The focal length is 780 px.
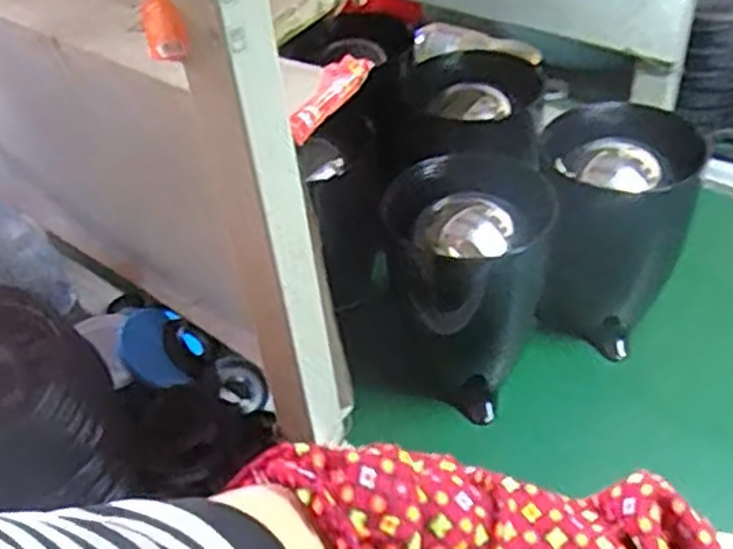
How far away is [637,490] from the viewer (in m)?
0.35

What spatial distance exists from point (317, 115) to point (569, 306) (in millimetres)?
357

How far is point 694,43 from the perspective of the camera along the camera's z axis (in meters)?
0.87

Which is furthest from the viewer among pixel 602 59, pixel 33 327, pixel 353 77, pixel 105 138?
pixel 602 59

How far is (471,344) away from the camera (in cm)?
65.7

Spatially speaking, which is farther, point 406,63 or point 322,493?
point 406,63

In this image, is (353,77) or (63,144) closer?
(353,77)

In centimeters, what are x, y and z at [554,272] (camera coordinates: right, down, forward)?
(16.3, -0.2, 67.5)

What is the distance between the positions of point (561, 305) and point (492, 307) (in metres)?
0.10

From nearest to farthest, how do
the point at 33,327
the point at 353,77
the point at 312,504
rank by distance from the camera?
the point at 312,504 < the point at 353,77 < the point at 33,327

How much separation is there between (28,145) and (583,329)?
0.56m

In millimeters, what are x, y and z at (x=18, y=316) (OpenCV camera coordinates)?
(-239, 29, 536)

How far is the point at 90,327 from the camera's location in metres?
0.69

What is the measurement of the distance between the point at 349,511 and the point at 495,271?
32.1cm

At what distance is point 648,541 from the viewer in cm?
33.3

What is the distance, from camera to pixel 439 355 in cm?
67.7

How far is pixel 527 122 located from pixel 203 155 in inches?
11.80

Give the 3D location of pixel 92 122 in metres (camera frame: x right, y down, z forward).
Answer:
(-0.219, -0.122, 0.623)

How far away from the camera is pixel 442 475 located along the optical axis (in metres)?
0.34

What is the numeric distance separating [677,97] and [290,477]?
2.466 feet

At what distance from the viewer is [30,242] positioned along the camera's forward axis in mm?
820

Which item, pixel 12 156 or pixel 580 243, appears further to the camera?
pixel 12 156

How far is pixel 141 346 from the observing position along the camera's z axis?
27.18 inches
